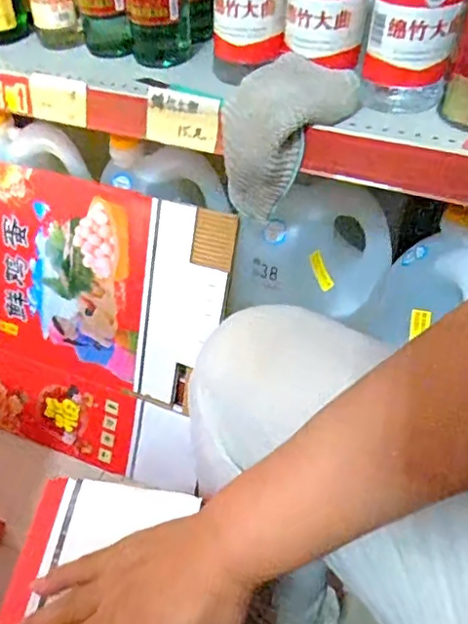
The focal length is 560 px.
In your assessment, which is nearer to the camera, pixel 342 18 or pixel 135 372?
pixel 342 18

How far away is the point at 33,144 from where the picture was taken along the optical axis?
0.742m

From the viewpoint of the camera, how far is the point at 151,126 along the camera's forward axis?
1.850 feet

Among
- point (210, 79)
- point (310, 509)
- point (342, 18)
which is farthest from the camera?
point (210, 79)

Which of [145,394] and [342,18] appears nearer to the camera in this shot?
[342,18]

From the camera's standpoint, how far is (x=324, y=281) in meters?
0.682

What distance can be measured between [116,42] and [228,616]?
0.595 m

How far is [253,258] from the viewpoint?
66.7cm

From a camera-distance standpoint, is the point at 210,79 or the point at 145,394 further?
the point at 145,394

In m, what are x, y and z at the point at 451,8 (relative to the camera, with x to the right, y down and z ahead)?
(0.186, -0.262, 0.494)

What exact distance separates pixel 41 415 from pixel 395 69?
674 mm

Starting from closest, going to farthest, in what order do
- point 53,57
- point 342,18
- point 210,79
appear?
point 342,18 < point 210,79 < point 53,57

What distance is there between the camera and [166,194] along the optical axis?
69.6 cm

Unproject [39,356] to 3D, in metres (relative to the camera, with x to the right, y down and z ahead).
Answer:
(-0.293, 0.067, 0.822)

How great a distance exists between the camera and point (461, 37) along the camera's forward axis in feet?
1.673

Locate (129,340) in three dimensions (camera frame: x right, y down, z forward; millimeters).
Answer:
(-145, 39, 765)

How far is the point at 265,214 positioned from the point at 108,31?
11.65 inches

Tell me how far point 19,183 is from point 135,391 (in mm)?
327

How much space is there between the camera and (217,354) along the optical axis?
46.8 cm

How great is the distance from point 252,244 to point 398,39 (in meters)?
0.252

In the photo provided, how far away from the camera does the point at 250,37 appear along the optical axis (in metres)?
0.562

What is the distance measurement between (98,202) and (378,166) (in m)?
0.351

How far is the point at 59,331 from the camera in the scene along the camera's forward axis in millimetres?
798
